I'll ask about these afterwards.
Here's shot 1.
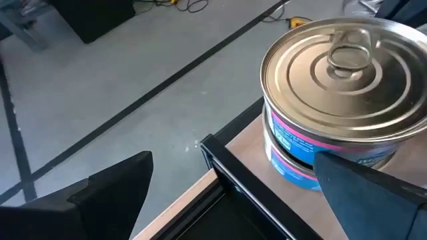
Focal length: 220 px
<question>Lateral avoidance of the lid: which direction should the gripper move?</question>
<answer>left</answer>
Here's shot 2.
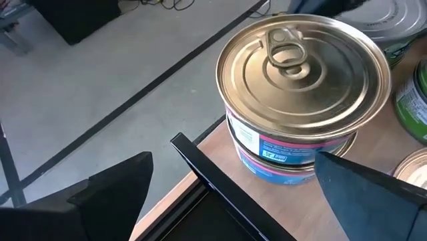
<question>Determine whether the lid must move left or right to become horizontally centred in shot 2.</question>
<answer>left</answer>
